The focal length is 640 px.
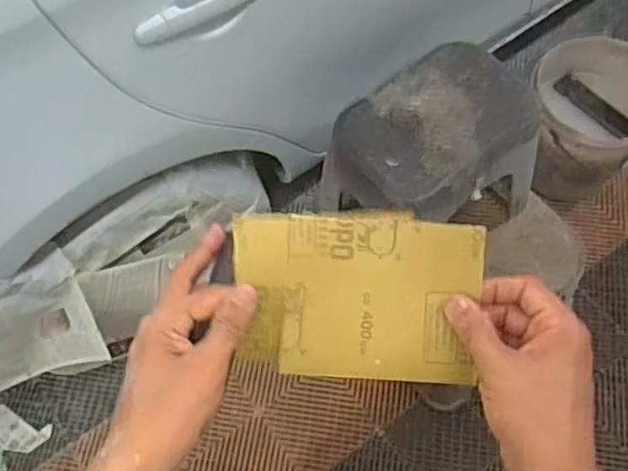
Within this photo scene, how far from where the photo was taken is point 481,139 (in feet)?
3.497

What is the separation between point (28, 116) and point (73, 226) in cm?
25.2

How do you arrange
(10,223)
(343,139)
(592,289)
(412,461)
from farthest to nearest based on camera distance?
(592,289), (412,461), (343,139), (10,223)

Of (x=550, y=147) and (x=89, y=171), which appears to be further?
(x=550, y=147)

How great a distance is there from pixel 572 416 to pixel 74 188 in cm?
82.1

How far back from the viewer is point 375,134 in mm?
1086

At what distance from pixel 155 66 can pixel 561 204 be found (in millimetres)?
1054

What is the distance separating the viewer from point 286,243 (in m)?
0.456

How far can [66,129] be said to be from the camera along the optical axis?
91.1 cm

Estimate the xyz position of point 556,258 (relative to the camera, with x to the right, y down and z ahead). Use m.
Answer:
(0.499, 0.048, 1.316)

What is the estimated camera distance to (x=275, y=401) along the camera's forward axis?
151.0cm

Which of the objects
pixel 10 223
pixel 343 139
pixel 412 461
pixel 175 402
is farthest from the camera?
pixel 412 461

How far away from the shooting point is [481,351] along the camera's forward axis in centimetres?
42.2

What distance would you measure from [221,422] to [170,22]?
95.4 cm

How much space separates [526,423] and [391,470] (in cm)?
109.4

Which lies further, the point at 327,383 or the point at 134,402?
the point at 327,383

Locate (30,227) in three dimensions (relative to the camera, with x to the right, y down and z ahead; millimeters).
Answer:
(-443, -12, 997)

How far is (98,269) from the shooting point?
1176 mm

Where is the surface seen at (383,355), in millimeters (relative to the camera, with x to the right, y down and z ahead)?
(50, 86, 459)

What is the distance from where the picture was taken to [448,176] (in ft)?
3.449

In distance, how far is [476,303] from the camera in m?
0.453

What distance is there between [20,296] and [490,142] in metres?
0.840

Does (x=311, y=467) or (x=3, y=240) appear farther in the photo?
(x=311, y=467)
